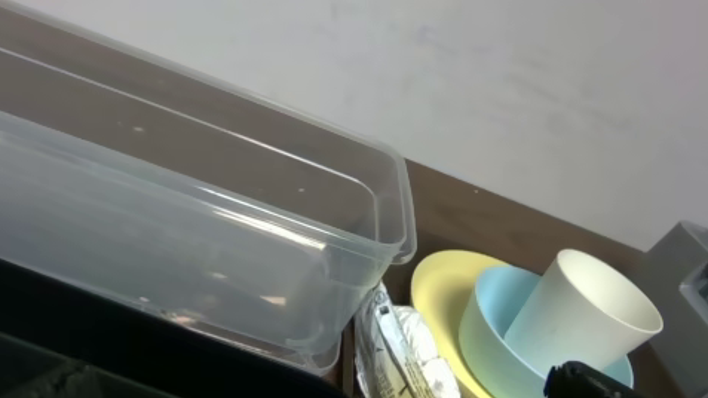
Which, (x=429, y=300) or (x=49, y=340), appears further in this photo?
(x=429, y=300)

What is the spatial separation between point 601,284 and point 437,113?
308 millimetres

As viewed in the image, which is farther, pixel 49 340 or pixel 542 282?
pixel 542 282

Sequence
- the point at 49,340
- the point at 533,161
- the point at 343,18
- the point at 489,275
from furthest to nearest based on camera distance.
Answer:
the point at 533,161
the point at 343,18
the point at 489,275
the point at 49,340

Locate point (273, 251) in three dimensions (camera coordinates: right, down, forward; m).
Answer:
(-0.042, 0.027, 0.247)

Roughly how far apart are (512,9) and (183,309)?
18.39 inches

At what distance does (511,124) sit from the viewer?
1.987 feet

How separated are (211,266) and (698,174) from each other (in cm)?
63.9

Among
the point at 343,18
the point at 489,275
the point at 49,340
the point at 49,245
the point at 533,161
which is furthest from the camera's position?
the point at 533,161

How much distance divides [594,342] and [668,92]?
0.405 m

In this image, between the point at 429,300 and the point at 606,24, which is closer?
the point at 429,300

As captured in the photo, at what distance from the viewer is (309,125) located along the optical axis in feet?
1.116

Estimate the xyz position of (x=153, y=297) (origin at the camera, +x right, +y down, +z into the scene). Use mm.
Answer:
(-117, 58, 273)

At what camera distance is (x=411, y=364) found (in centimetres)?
27.0

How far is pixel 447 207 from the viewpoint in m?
0.561

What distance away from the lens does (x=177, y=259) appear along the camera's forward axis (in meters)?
0.254

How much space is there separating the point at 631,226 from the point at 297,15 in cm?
51.8

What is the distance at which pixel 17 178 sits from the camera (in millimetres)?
230

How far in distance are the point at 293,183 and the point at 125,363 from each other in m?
0.174

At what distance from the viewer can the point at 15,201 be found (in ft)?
0.786

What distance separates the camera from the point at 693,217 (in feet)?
2.177

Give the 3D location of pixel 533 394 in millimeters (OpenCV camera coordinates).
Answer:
(112, 123, 304)

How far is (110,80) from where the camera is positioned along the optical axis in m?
0.331
